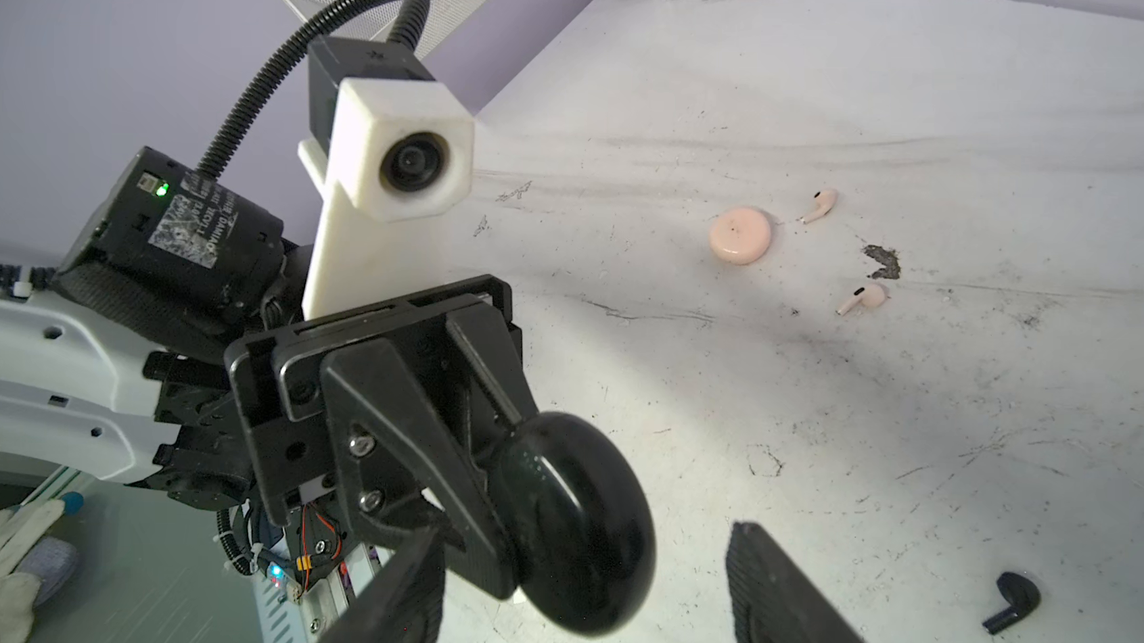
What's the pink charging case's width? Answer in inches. about 2.0 in
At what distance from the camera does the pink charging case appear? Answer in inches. about 14.9 in
